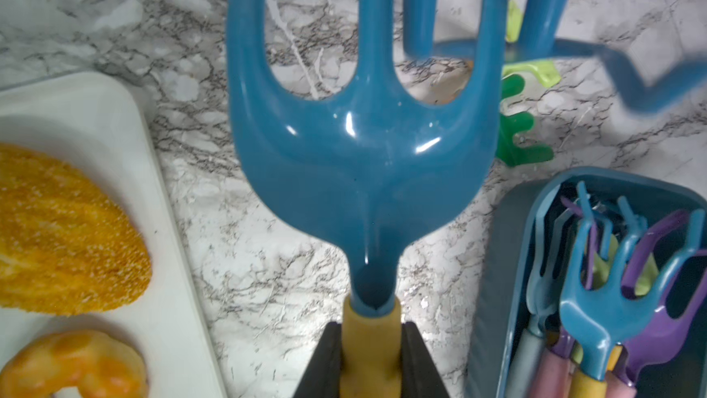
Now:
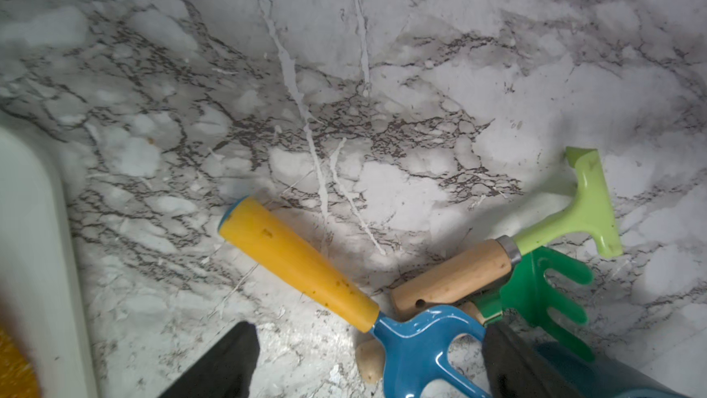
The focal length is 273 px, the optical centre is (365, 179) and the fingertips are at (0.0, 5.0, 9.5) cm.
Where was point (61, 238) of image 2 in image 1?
[148, 143]
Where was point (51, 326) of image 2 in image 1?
[150, 205]
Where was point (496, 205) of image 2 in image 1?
[453, 78]
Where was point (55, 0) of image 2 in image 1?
out of view
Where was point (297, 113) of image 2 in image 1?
[284, 37]
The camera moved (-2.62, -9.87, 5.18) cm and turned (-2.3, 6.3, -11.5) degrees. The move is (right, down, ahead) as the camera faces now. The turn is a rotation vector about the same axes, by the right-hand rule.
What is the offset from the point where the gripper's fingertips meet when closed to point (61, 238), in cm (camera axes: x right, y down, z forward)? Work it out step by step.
Same point in image 1: (148, 143)
Lens distortion: small
Without the rotation = (148, 143) rotated by (2.3, -6.3, 11.5) degrees = (106, 77)
Disparity in y = 77 − 238 = -161 px
Pixels from centre = 77 − 179 = -102 px
Depth = (focal length × move down − pixels from centre × move ahead) ÷ disparity = (273 × (-9.87) − (-102) × 5.18) ÷ (-161) = (-2694.51 − (-528.36)) ÷ (-161) = -2166.15 ÷ (-161) = 13.5 cm
Right of the camera ≈ -15.1 cm
Down from the camera ≈ 2.7 cm
From the fingertips = (right, down, depth) − fingertips = (-15.1, 2.7, 13.5) − (0.0, 5.0, 9.5) = (-15.1, -2.3, 4.0) cm
Would the fingertips close on that exact spot? no
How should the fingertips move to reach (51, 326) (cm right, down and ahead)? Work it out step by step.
Same point in image 1: (150, 205)
Lens distortion: small
Without the rotation = (150, 205) rotated by (2.3, -6.3, 11.5) degrees = (97, 145)
Disparity in y = 145 − 326 = -181 px
Pixels from centre = 145 − 179 = -34 px
Depth = (focal length × move down − pixels from centre × move ahead) ÷ disparity = (273 × (-9.87) − (-34) × 5.18) ÷ (-181) = (-2694.51 − (-176.12)) ÷ (-181) = -2518.39 ÷ (-181) = 13.9 cm
Right of the camera ≈ -16.1 cm
Down from the camera ≈ 7.0 cm
From the fingertips = (right, down, depth) − fingertips = (-16.1, 7.0, 13.9) − (0.0, 5.0, 9.5) = (-16.1, 2.0, 4.4) cm
Would the fingertips close on that exact spot? no
